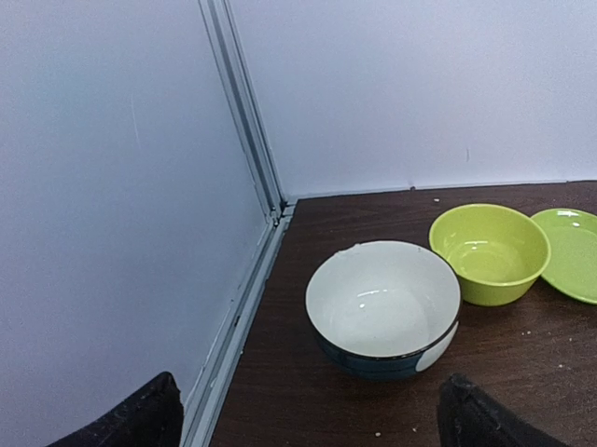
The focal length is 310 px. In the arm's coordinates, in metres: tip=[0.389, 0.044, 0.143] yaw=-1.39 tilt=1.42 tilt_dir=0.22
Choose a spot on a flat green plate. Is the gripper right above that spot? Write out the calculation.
Flat green plate: pixel (569, 252)
Where the gripper would land: below the image
Offset right in the image ~ 0.260 m
Offset up in the image ~ 0.157 m
Image right, in the arm's axes = (cos(yaw), sin(yaw)) = (cos(-1.39), sin(-1.39)) = (0.180, -0.984)
Image up, in the arm's axes = (-sin(yaw), cos(yaw)) = (0.984, 0.180)
Move = offset right * image right + offset up * image up = 0.260 * (0.180, -0.984) + 0.157 * (0.984, 0.180) = (0.201, -0.228) m
Goal = tip + move = (0.389, 0.044) + (0.201, -0.228) = (0.590, -0.184) m
Distance to move = sqrt(0.201**2 + (-0.228)**2) = 0.304 m
Lined up (within 0.02 m)? 0.304 >= 0.02, so no
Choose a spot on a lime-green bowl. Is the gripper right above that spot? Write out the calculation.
Lime-green bowl: pixel (490, 252)
Where the gripper would land: below the image
Offset right in the image ~ 0.164 m
Offset up in the image ~ 0.177 m
Image right, in the arm's axes = (cos(yaw), sin(yaw)) = (cos(-1.39), sin(-1.39)) = (0.180, -0.984)
Image up, in the arm's axes = (-sin(yaw), cos(yaw)) = (0.984, 0.180)
Move = offset right * image right + offset up * image up = 0.164 * (0.180, -0.984) + 0.177 * (0.984, 0.180) = (0.204, -0.130) m
Goal = tip + move = (0.389, 0.044) + (0.204, -0.130) = (0.593, -0.086) m
Distance to move = sqrt(0.204**2 + (-0.130)**2) = 0.242 m
Lined up (within 0.02 m)? 0.242 >= 0.02, so no
